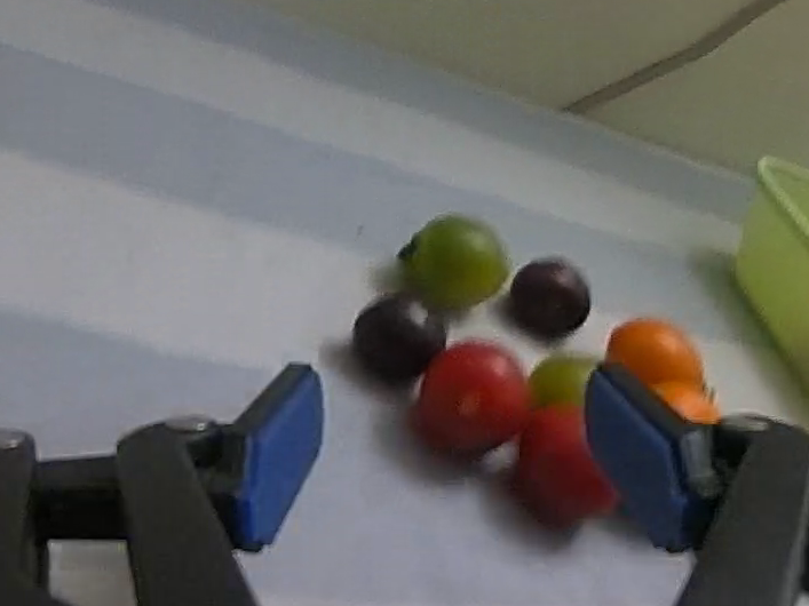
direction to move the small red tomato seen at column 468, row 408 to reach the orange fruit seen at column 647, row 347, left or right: right
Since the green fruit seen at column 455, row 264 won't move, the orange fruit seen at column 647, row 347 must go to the left in the image to meet it.
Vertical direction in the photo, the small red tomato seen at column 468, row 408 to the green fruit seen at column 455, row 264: up.
